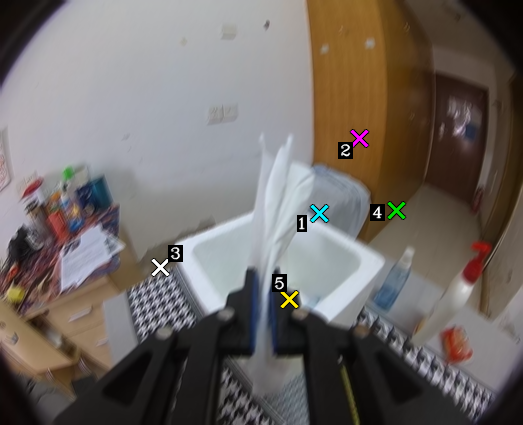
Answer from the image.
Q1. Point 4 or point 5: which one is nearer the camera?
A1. point 5

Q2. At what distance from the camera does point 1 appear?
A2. 106.5 centimeters

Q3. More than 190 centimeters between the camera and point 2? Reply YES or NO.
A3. NO

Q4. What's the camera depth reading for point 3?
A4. 113.8 centimeters

